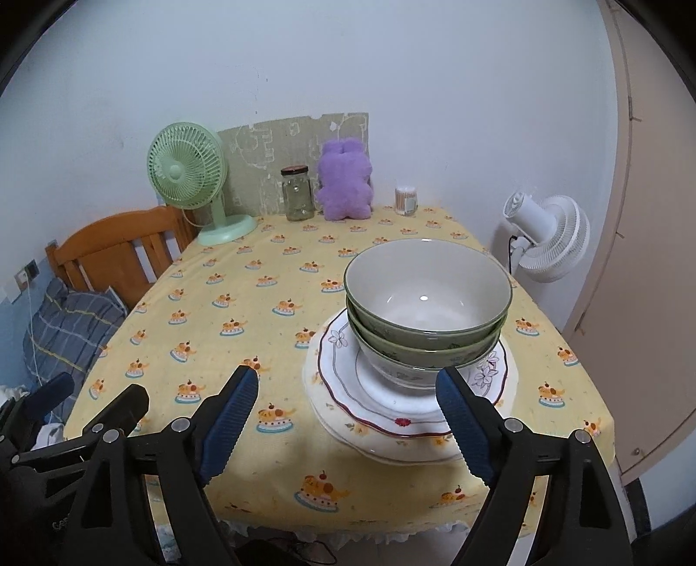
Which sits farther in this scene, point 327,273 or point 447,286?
point 327,273

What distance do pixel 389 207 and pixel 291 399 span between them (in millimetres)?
627

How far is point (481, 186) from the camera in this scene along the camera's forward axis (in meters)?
0.718

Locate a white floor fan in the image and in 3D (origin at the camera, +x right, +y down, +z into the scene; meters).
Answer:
(548, 237), at (0.577, -0.174, 0.591)

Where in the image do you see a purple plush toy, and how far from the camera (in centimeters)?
(345,180), 61.2 centimeters

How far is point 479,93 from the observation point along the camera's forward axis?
0.543 meters

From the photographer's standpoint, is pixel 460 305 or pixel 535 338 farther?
pixel 535 338

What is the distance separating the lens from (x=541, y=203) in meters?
0.642

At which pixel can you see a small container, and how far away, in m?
[405,200], 0.653 m

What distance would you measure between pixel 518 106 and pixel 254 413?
1010mm

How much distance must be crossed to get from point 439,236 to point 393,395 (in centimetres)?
44.3

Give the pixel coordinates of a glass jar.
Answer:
[298,193]

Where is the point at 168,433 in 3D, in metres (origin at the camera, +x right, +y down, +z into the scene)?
(-0.057, 0.043, 0.064)

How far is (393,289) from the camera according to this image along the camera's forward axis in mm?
240

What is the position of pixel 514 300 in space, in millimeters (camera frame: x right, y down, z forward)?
(266, 3, 365)

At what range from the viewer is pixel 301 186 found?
626mm

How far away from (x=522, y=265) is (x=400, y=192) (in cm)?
43.1

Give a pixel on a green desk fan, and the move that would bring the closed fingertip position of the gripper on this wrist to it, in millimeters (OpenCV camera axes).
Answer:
(191, 183), offset (-339, -287, 346)

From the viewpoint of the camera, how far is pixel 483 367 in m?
0.218

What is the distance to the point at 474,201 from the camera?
2.457 ft

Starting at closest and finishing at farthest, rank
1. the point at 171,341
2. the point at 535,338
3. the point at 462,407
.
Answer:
1. the point at 462,407
2. the point at 535,338
3. the point at 171,341

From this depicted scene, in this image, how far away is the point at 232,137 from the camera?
23.95 inches
